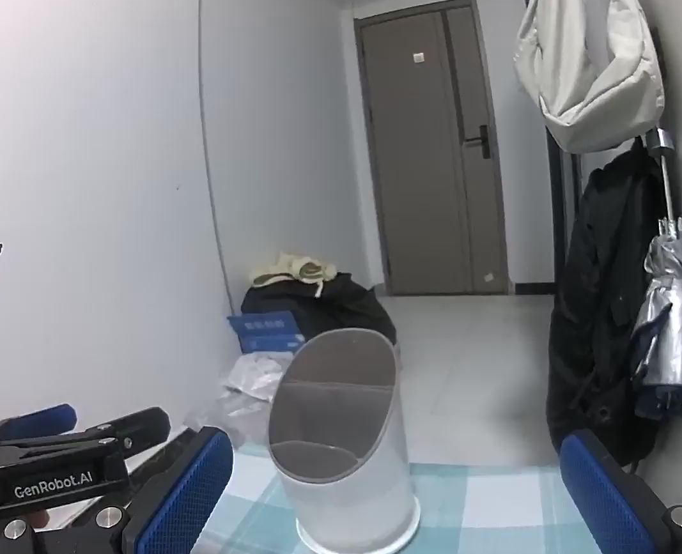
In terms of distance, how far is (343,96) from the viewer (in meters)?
2.429

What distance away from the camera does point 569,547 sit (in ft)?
0.734

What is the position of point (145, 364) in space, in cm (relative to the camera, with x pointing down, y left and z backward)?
(25.2, 61.7, -109.8)

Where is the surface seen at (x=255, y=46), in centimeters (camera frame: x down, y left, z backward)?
(-108.2, 43.3, -160.3)

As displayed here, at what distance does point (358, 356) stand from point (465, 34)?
99.18 inches

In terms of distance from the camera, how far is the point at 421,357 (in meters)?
1.668

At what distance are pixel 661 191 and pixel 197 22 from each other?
5.276 feet

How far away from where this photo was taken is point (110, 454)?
127 millimetres

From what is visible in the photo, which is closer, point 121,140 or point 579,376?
point 579,376

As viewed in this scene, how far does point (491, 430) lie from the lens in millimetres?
1048

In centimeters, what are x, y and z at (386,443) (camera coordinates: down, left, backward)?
(11.7, -3.0, -25.9)

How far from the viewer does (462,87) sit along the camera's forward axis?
2.206 metres

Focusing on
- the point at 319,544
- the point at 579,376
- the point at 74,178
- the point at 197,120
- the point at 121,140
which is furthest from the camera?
the point at 197,120

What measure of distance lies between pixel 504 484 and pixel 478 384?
1085mm

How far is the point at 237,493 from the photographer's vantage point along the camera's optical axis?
1.256 ft

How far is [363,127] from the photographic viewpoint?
8.316 feet

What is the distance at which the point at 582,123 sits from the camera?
358 mm

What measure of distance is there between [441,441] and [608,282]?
824 mm

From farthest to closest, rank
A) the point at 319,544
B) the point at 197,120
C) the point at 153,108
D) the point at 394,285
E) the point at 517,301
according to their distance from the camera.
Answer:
the point at 394,285 > the point at 517,301 > the point at 197,120 > the point at 153,108 > the point at 319,544

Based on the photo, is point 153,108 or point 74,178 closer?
point 74,178

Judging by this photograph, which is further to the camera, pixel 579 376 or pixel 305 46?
pixel 305 46

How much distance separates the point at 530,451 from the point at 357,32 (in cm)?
268.8

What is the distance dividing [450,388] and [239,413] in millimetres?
752
